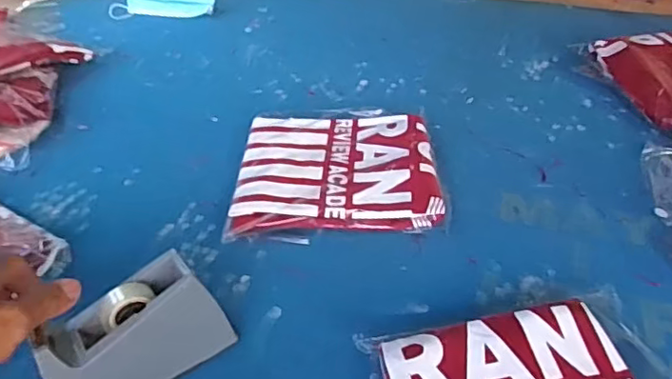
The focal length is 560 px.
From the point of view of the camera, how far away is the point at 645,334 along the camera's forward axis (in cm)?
49.2

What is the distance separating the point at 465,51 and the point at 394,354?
0.676m

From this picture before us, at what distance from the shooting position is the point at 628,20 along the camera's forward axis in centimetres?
107.2

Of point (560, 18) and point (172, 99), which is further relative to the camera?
point (560, 18)

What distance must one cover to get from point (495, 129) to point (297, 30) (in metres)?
0.466

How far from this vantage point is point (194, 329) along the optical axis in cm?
46.5

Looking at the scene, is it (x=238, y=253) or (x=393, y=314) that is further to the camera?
(x=238, y=253)

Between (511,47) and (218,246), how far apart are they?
26.18 inches

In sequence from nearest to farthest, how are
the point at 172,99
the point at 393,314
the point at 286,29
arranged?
the point at 393,314
the point at 172,99
the point at 286,29

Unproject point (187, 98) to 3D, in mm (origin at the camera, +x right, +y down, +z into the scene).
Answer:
(-223, -137, 855)

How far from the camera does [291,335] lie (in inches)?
19.95

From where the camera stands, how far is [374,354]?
46.6cm

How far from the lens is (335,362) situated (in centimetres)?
48.4

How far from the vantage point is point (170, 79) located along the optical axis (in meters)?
0.900

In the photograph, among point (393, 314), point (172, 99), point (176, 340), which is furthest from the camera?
point (172, 99)

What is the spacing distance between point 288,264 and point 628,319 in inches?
12.87

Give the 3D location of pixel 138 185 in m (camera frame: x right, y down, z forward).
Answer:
(-0.238, -0.006, 0.694)

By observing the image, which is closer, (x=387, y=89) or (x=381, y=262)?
(x=381, y=262)

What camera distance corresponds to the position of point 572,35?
101.1cm

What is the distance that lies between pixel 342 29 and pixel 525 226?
0.606 meters

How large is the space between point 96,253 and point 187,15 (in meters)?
0.663

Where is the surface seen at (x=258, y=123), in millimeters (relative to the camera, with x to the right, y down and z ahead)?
(-103, -89, 755)

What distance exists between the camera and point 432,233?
60.1 centimetres
